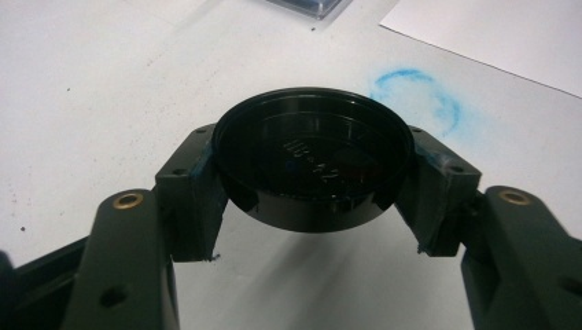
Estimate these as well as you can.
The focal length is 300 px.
### Range to the black round cap at (312, 161)? Roughly is fine.
about 9 cm

### Can you see whether the spot at (150, 58) or the spot at (483, 146) is farther from the camera?
the spot at (150, 58)

### How much extra distance from the camera does the spot at (387, 22) have compared with the spot at (413, 293)? Roughly is fine.
about 7 cm

### What's the distance to the spot at (92, 55) from the camera position? Roughly is fine.
about 21 cm

### The spot at (238, 143) is how far from the camera? Roughly is fine.
about 9 cm

### Would the spot at (500, 124) be more than 8 cm from the camera in this shot? True or false?
true

### Estimate the real-world distance between the black round cap at (312, 161) and the spot at (387, 22). Roughly is fine.
about 14 cm

